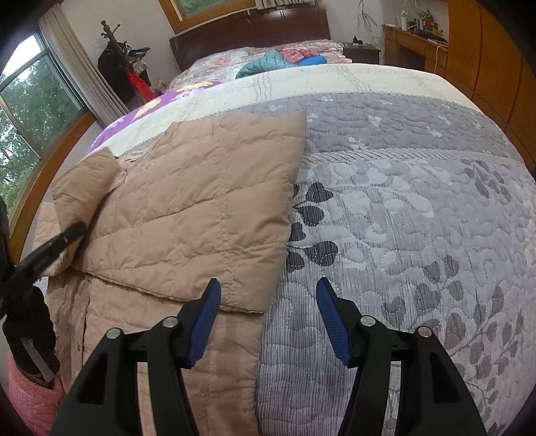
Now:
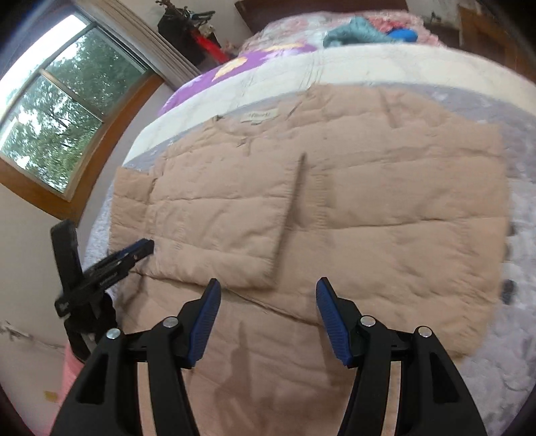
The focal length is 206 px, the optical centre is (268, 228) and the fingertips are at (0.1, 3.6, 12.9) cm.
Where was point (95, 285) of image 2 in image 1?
[27, 272]
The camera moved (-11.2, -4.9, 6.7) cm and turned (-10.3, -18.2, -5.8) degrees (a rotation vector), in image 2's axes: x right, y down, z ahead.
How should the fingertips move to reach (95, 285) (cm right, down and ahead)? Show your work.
In image 1: (27, 272)
Lens distortion: too large to triangulate
Estimated depth ≈ 16.6 cm
Right of the camera ≈ -19.7 cm
Down from the camera ≈ 6.5 cm
From the fingertips = (right, down, depth) - fingertips = (-19.7, 6.5, 16.6) - (0.1, 3.6, 12.9) = (-19.8, 2.9, 3.7) cm
Between the fingers? no
